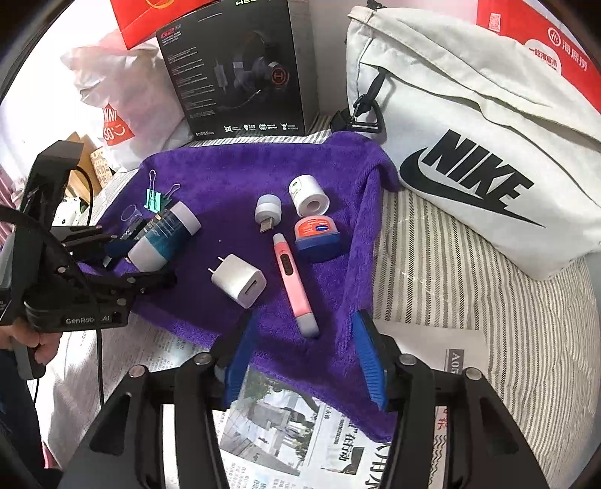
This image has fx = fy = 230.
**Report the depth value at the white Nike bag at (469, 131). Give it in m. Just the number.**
0.125

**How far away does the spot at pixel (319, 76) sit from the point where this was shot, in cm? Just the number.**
29.2

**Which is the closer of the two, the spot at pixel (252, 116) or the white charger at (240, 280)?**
white charger at (240, 280)

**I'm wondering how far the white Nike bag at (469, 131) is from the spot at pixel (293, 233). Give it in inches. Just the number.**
6.9

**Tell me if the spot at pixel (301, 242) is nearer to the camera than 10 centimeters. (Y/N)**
N

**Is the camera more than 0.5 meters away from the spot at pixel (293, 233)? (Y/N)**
N

